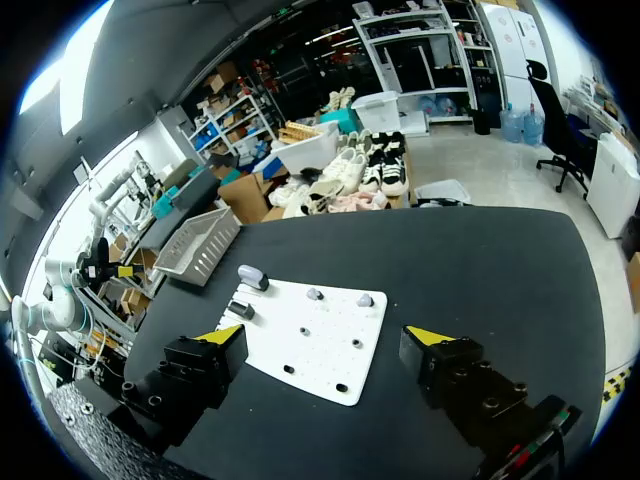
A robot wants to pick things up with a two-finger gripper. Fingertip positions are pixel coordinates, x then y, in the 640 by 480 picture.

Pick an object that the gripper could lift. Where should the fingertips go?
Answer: [[357, 296], [375, 312]]

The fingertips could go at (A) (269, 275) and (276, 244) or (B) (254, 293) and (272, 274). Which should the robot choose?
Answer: B

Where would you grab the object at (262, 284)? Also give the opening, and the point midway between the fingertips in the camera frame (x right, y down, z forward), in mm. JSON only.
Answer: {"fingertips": [[246, 296], [265, 265]], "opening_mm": 70, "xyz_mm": [-126, 55, 376]}

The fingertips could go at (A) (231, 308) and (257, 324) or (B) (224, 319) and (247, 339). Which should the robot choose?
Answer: A

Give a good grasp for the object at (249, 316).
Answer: [[230, 312], [262, 314]]

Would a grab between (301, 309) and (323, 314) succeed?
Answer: No

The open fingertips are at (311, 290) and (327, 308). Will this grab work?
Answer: Yes

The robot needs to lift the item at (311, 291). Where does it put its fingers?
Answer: [[311, 312], [325, 285]]

